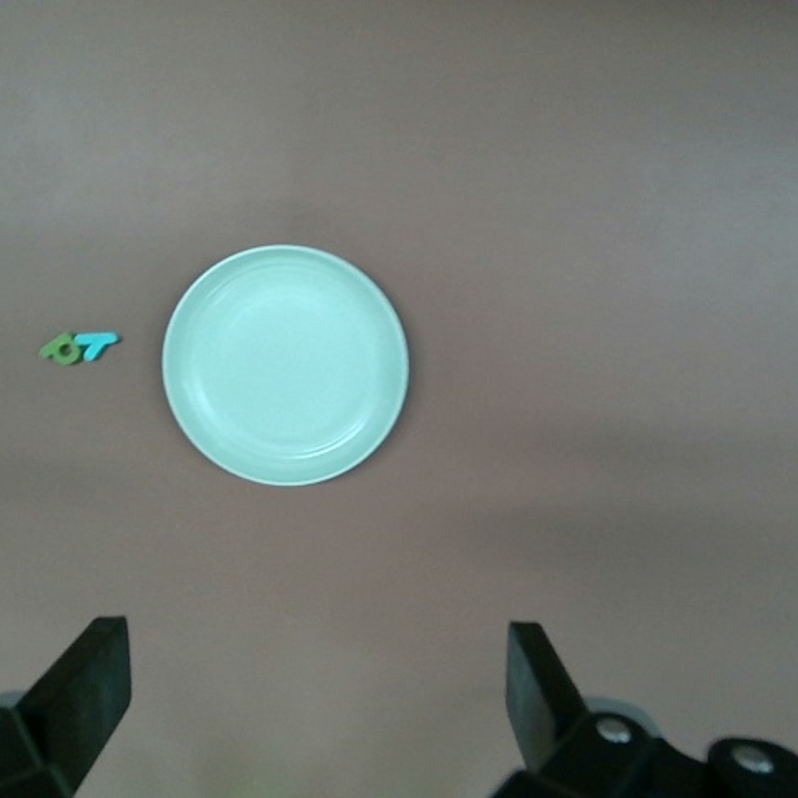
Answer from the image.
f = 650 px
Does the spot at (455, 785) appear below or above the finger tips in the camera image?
below
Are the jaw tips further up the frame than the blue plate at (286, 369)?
no
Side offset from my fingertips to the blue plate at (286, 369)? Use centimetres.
5.3 cm left
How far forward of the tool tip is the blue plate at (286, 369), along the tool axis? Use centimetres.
roughly 38.8 cm
